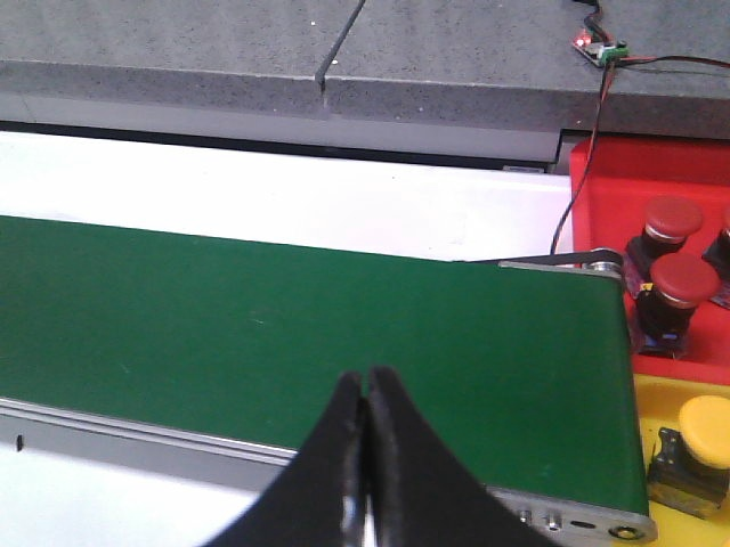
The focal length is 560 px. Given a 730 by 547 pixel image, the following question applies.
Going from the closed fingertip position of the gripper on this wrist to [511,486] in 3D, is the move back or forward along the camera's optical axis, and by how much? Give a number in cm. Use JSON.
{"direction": "forward", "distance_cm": 16.0}

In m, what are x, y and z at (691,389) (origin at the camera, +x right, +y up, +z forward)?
(0.203, -0.079, 0.348)

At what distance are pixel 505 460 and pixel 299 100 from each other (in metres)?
0.377

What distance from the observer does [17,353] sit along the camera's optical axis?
359 millimetres

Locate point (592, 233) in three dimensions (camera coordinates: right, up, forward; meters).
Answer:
(0.196, 0.023, 0.480)

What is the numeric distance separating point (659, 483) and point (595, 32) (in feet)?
1.252

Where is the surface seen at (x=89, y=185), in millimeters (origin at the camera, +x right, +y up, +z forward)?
(-284, 78, 590)

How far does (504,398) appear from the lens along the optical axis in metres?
0.310

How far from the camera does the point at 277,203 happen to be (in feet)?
1.796

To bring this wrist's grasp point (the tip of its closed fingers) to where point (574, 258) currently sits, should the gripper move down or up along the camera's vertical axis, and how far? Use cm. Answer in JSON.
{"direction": "up", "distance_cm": 3.3}

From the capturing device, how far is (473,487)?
0.072 meters

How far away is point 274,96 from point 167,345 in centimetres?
28.1

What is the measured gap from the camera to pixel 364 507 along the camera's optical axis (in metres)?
0.081

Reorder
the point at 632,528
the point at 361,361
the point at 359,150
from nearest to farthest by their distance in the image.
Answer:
1. the point at 632,528
2. the point at 361,361
3. the point at 359,150

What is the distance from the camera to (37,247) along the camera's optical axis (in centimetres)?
42.7

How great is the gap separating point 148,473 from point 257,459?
10.8 cm

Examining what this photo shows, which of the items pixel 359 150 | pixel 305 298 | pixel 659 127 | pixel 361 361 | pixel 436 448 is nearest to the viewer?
pixel 436 448

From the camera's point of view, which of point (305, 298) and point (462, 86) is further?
point (462, 86)

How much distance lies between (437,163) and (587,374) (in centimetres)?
30.4

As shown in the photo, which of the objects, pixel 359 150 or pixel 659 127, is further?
pixel 359 150

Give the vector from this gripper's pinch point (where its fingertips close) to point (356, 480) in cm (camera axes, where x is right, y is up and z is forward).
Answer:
(-0.4, 0.2, -4.0)

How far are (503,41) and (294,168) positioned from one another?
236mm

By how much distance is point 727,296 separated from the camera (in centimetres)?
41.1

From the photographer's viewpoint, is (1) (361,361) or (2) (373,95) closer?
(1) (361,361)

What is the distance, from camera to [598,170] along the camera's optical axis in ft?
1.713

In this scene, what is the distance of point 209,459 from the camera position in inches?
13.15

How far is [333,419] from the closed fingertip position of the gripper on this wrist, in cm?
2.8
